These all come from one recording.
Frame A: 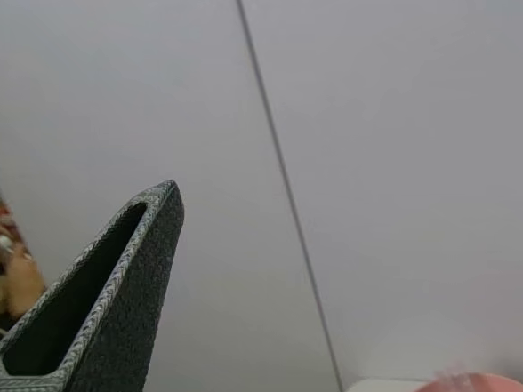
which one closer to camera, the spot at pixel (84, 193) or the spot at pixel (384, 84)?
Looks like the spot at pixel (384, 84).
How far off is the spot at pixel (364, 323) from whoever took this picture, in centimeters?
Approximately 65.4 cm.
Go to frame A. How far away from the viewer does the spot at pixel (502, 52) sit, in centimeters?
About 45.9 cm.
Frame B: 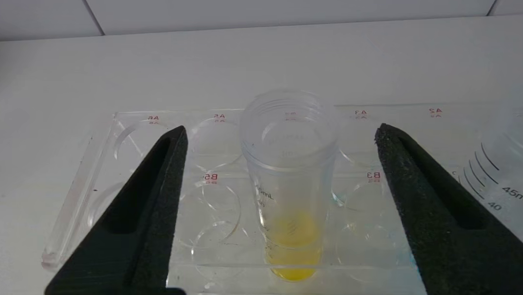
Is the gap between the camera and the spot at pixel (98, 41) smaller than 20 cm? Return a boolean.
false
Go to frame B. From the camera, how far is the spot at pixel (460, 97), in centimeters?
25.7 cm.
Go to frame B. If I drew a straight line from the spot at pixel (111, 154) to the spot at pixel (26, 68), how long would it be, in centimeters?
roughly 16.4 cm
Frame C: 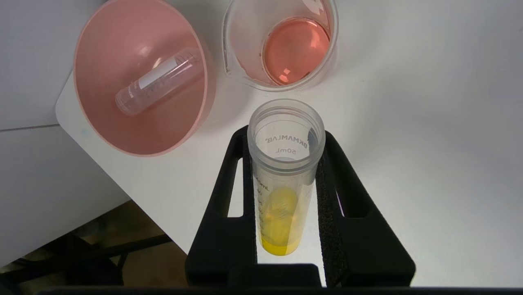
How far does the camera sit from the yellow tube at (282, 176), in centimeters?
That's 10.5 cm.
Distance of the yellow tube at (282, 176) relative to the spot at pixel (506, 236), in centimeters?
29.3 cm or so.
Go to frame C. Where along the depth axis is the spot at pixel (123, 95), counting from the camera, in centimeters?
It's roughly 28.2 cm from the lens.
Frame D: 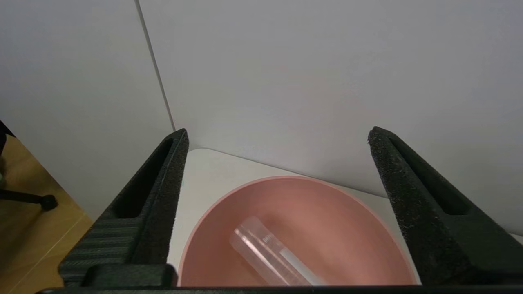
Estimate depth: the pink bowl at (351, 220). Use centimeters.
It's 21.0 cm away.
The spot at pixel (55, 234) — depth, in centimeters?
I'd estimate 111.6 cm.
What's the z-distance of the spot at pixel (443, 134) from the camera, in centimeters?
Estimated at 22.4 cm.
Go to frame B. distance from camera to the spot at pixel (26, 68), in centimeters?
The depth is 31.8 cm.
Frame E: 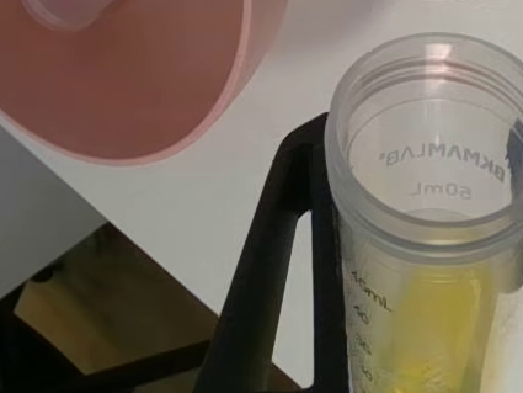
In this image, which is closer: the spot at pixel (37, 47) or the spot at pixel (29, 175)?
I'd say the spot at pixel (37, 47).
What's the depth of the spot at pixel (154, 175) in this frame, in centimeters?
It's roughly 41.1 cm from the lens.
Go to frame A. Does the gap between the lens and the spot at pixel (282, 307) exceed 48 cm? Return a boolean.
true
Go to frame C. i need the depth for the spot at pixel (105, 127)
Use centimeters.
About 27.6 cm.
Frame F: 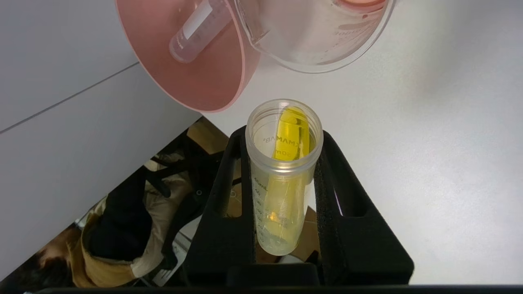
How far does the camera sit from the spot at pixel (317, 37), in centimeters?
About 25.2 cm from the camera.
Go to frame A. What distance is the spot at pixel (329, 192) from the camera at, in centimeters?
Depth: 59.4 cm.
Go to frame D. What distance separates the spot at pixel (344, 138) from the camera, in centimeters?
26.2 cm or so.
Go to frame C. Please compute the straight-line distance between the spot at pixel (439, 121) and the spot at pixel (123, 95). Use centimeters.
Straight line: 32.7 cm.
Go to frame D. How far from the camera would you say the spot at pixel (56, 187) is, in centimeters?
Depth: 128.8 cm.
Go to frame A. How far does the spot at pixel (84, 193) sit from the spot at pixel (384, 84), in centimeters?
Approximately 40.4 cm.
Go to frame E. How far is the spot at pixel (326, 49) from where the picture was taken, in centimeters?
32.3 cm or so.
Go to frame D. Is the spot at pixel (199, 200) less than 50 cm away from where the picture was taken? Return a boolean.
true
